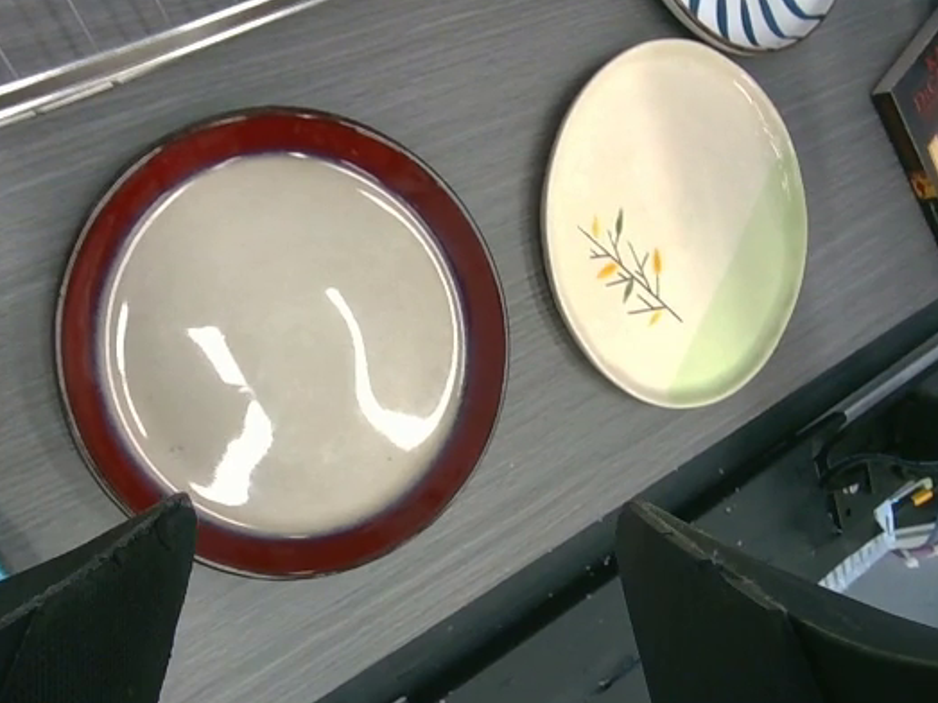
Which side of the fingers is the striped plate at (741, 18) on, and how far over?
Should be 197 millimeters right.
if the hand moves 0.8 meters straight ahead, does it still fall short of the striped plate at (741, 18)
No.
